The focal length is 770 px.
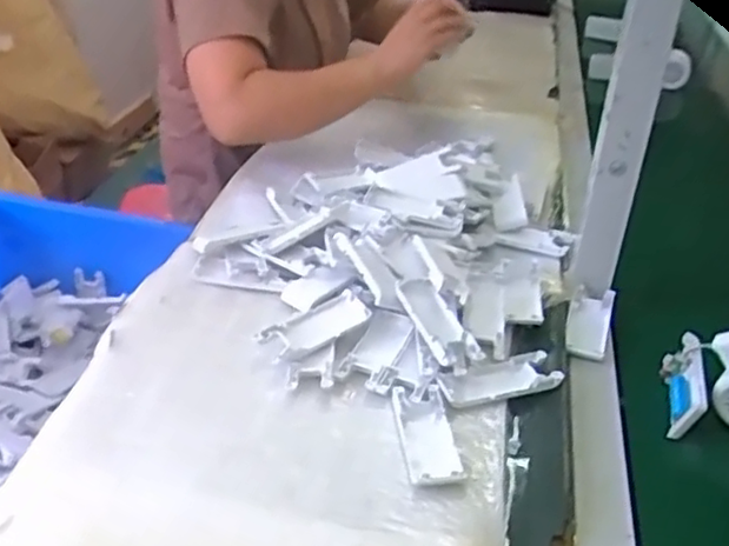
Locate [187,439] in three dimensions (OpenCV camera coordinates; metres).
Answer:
(-0.136, 0.129, 0.596)

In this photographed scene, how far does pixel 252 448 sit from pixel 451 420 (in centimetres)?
16.2

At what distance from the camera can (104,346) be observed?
27.21 inches

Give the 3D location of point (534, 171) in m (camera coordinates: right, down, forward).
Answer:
(0.239, -0.144, 1.094)

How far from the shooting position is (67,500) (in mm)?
537

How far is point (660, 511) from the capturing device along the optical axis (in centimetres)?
72.7

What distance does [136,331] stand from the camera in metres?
0.712

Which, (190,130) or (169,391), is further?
(190,130)

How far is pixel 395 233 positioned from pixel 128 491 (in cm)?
37.5

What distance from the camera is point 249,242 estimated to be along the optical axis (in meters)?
0.800

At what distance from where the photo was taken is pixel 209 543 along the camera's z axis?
516 millimetres

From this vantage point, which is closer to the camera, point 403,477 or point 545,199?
point 403,477

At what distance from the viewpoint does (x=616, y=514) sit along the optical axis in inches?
22.22

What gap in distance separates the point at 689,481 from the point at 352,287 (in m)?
0.361

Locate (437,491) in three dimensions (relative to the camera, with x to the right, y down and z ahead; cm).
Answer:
(5.3, 15.9, 56.4)

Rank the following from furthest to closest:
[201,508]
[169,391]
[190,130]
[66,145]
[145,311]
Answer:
[66,145] > [190,130] > [145,311] > [169,391] > [201,508]

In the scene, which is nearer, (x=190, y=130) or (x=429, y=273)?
(x=429, y=273)

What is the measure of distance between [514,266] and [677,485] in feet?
0.903

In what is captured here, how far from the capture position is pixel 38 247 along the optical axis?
1068 mm

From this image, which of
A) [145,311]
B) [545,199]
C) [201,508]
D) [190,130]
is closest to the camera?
[201,508]

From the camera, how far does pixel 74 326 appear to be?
105.7cm

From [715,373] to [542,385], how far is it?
157 millimetres

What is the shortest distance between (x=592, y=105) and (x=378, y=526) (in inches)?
57.13
